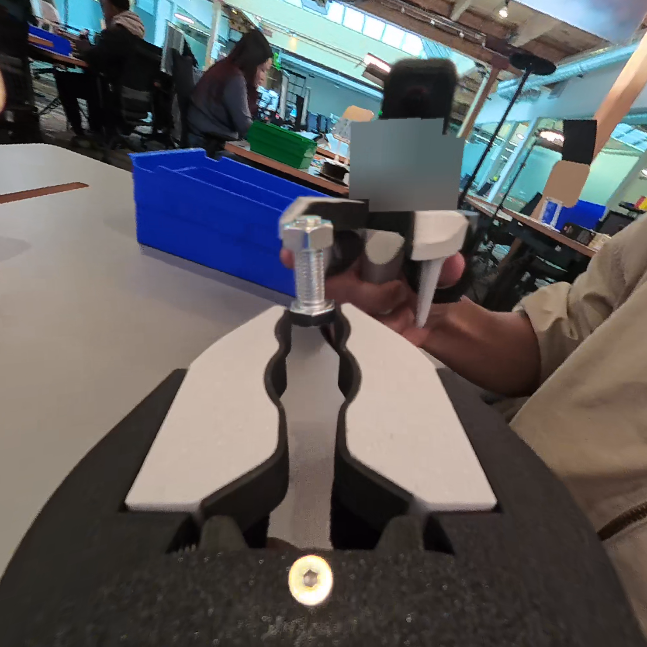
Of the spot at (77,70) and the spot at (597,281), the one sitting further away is the spot at (77,70).
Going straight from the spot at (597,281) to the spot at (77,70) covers 4.25 meters.
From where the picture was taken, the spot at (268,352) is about 0.10 meters away.
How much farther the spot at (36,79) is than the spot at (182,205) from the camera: 4.43 meters.
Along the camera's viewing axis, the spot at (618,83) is 3.34 meters out.
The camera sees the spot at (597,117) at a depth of 3.47 meters.
